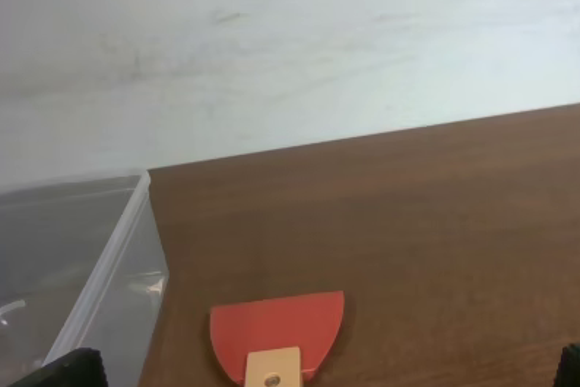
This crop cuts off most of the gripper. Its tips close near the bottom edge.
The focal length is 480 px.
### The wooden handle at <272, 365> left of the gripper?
Yes.

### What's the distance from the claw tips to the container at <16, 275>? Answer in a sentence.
The container at <16, 275> sits 41.5 cm from the gripper's fingertips.

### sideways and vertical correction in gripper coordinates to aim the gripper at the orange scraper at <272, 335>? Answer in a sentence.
To center the orange scraper at <272, 335> on the tool axis, the gripper moves 4.2 cm to the left and 15.1 cm down.

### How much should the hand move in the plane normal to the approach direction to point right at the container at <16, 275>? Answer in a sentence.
The in-plane displacement from the gripper axis to the container at <16, 275> amounts to 27.5 cm to the left and 16.2 cm down.

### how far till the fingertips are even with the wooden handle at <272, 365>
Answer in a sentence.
Measured along the approach axis, the fingertips are short of the wooden handle at <272, 365> by 15.3 cm.

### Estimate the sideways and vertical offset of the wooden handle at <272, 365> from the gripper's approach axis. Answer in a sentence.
To center the wooden handle at <272, 365> on the tool axis, the gripper moves 3.9 cm to the left and 15.1 cm down.

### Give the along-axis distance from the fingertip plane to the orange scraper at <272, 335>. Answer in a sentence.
The forward offset of the orange scraper at <272, 335> from the gripper's fingertips along the tool axis is 18.1 cm.

